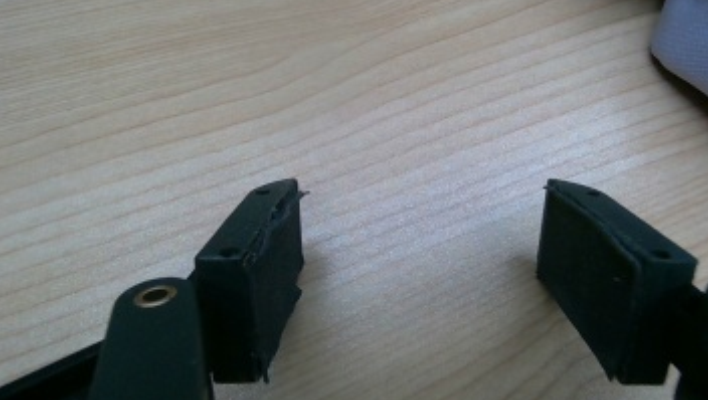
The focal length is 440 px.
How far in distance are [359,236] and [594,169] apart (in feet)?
0.23

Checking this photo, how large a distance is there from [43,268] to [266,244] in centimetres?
7.6

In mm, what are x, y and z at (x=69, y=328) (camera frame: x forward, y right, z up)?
(106, -66, -30)

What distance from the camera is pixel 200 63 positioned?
0.478ft

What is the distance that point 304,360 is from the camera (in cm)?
10.0

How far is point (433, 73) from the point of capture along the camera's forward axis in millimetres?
139

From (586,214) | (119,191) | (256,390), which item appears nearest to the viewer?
(586,214)

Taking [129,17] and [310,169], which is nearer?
[310,169]

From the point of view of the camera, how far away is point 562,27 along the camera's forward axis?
0.15 m

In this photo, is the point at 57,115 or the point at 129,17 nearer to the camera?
the point at 57,115

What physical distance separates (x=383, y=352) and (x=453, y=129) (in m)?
0.07

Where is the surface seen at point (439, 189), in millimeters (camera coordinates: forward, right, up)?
(119, 24, 3)

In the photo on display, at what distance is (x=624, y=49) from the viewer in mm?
140

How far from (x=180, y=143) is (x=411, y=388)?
0.09 metres

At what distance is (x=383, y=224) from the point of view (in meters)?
0.12

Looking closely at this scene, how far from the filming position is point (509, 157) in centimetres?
12.2

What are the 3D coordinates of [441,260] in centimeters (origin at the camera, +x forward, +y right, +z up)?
(10.9, 2.2, -1.5)

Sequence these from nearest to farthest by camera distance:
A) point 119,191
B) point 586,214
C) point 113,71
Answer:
point 586,214 → point 119,191 → point 113,71

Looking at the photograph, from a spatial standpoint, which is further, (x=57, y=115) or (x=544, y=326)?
(x=57, y=115)

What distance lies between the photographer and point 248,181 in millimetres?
123

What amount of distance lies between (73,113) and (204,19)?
5.3cm

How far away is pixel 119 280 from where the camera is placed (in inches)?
4.37

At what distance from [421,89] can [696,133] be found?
8.3 cm
